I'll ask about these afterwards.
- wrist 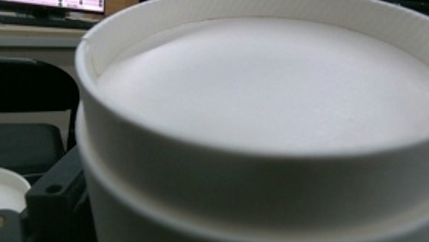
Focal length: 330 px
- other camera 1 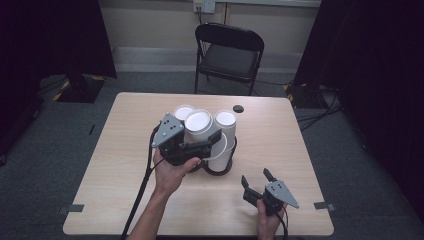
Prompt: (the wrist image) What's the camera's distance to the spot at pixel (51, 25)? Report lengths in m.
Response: 1.54 meters.

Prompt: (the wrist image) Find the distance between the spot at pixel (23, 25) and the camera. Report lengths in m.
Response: 1.46 meters, roughly.

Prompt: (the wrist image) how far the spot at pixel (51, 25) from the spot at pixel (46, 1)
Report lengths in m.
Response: Just about 0.22 meters.

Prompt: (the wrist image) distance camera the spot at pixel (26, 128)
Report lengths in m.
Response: Estimated at 1.23 meters.

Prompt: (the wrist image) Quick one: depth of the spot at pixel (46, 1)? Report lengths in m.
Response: I'd say 1.67 meters.

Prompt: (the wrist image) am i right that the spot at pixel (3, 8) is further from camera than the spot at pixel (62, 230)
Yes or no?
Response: yes

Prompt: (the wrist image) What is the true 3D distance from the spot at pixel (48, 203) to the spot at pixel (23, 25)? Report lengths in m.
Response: Best guess: 1.67 meters.

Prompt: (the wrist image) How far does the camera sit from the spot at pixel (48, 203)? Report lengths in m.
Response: The spot at pixel (48, 203) sits about 0.07 meters away.

